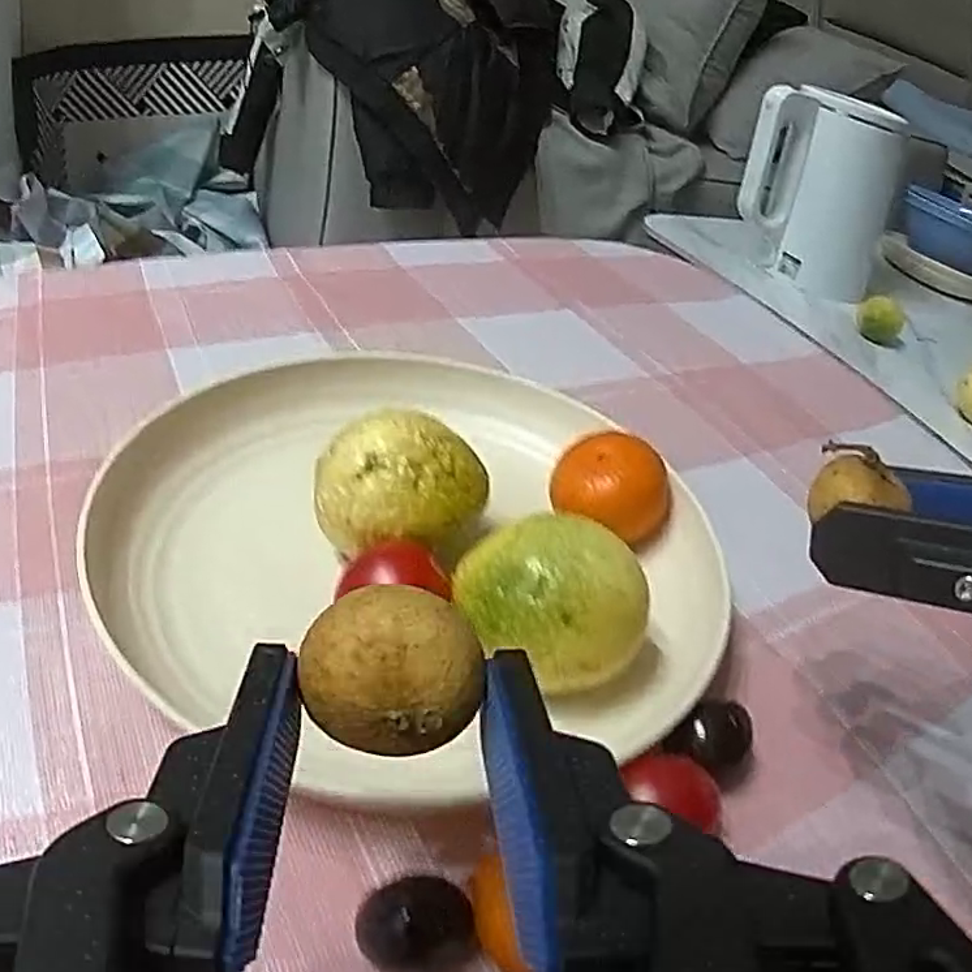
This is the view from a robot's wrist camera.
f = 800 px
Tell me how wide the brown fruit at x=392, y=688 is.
around 26 mm
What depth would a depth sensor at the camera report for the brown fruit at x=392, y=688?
around 109 mm
